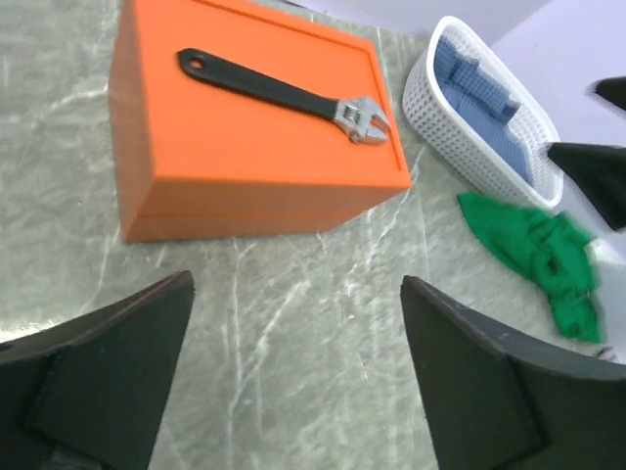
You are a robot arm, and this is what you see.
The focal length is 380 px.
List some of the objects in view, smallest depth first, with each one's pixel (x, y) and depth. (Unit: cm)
1. orange box: [194, 160]; 24.9 cm
2. white plastic basket: [424, 107]; 58.8 cm
3. green cloth: [549, 252]; 69.2 cm
4. blue cloth: [486, 106]; 71.5 cm

